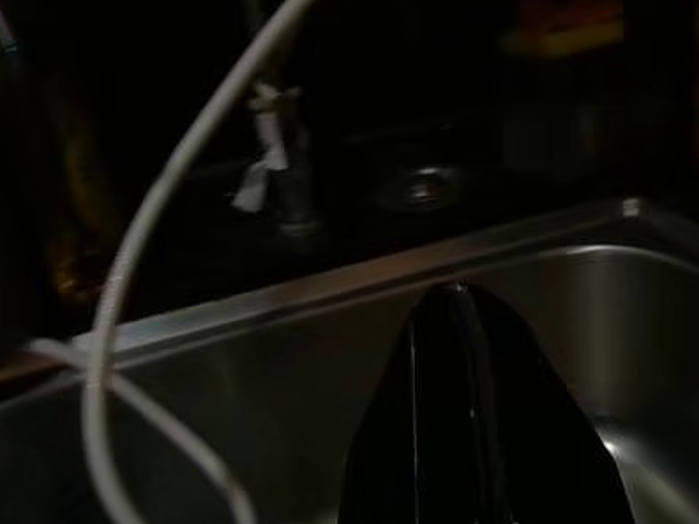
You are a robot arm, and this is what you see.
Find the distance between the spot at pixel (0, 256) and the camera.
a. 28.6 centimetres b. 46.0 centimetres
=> b.
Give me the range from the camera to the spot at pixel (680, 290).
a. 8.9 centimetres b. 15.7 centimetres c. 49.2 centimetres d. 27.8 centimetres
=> c.
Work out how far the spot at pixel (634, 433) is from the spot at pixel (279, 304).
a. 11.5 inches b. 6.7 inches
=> a.
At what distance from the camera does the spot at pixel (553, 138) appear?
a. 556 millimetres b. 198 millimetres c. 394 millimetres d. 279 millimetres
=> a.
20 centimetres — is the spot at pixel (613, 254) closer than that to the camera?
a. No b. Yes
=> a.
